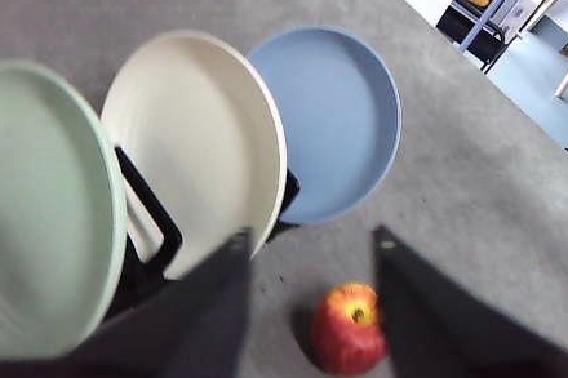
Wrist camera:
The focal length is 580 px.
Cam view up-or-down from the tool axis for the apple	down
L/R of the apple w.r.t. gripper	right
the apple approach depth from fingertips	0.284 meters
